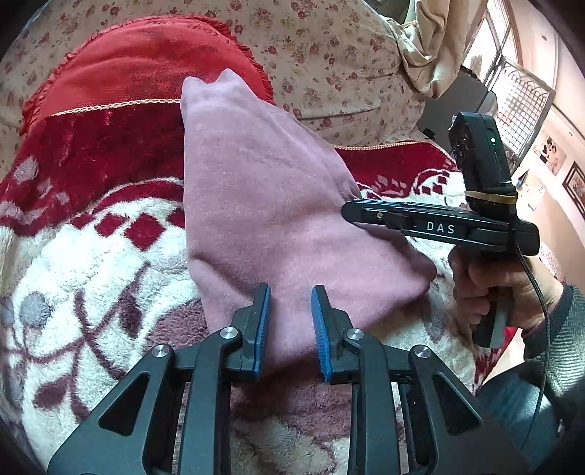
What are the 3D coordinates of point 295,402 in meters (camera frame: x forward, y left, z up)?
(0.092, -0.003, -0.083)

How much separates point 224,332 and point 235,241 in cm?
6.4

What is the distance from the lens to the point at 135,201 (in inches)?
5.57

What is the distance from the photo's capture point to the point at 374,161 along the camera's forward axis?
0.44 m

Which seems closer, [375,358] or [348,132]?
[375,358]

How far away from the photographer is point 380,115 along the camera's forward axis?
1.764 feet

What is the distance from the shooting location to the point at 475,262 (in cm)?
13.4

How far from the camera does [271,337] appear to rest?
109mm

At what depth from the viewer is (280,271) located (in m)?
0.14

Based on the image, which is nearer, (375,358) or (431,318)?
(375,358)

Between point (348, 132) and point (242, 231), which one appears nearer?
point (242, 231)

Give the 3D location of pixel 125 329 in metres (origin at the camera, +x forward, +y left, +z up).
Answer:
(0.085, 0.083, -0.045)

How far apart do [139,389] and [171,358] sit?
19 mm

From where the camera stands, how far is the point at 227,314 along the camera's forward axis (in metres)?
0.11

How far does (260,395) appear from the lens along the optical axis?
3.58 inches

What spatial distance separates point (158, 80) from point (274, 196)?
0.642 ft

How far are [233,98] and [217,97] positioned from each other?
15 millimetres

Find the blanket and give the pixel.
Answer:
(91, 278)
